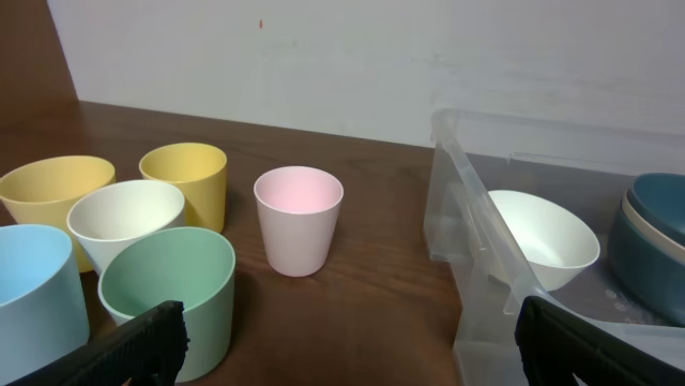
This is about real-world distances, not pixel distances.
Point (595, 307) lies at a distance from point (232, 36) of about 23.6in.
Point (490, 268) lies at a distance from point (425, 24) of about 17.0in.
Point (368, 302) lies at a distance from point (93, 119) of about 22.4in.
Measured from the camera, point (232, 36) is 22.0in away.
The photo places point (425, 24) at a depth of 20.2in.
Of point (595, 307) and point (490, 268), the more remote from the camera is point (595, 307).
